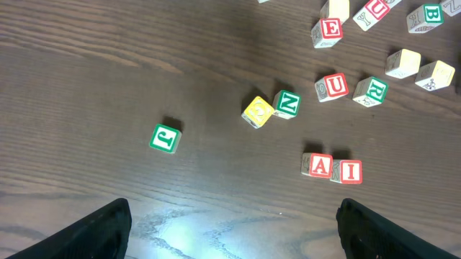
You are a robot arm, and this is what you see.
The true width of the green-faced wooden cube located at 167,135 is 0.032 metres.
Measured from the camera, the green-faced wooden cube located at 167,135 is 0.290 metres away.
